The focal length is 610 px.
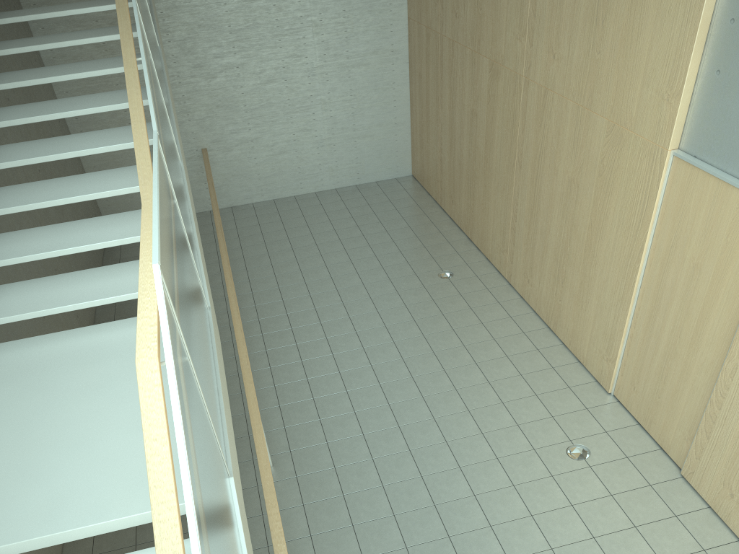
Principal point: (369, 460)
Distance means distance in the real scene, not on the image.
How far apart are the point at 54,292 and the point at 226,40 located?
584 centimetres

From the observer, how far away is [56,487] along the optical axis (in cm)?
286

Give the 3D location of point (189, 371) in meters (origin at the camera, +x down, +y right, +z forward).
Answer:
(-0.32, -0.65, 2.20)

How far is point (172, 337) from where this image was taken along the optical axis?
1.97 metres

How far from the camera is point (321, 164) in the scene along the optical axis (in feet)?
30.1

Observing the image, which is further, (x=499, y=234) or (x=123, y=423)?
(x=499, y=234)

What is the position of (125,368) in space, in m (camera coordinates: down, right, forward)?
(-0.53, -1.40, 3.52)

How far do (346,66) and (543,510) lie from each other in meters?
7.13

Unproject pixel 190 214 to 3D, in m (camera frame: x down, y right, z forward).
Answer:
(-1.69, -1.23, 4.21)

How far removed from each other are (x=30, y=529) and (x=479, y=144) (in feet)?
20.8

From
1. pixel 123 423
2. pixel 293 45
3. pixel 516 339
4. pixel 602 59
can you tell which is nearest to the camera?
pixel 123 423

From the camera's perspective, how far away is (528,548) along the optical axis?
14.2ft

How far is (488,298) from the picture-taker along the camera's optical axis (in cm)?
680

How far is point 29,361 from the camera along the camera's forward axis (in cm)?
366

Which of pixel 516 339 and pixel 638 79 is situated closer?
pixel 638 79

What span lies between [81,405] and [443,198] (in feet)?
21.9

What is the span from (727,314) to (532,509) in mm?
1809

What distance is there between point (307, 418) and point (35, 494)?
116 inches

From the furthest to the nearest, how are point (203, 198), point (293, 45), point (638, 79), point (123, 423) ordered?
point (203, 198)
point (293, 45)
point (638, 79)
point (123, 423)

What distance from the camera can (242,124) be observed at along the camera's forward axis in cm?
857

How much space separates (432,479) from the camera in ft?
16.0

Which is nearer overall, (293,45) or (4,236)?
(4,236)

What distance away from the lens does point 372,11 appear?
807 cm
